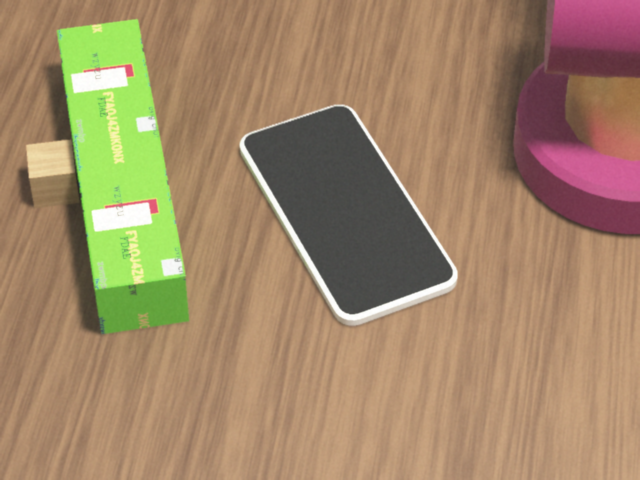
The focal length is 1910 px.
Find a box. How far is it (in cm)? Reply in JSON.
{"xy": [122, 179], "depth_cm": 103.0}
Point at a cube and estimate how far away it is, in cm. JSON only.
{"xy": [52, 173], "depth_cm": 105.2}
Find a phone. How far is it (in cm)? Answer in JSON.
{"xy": [347, 215], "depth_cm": 105.4}
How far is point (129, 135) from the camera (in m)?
1.051
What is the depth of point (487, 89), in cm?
112.8
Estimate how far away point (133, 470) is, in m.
0.957
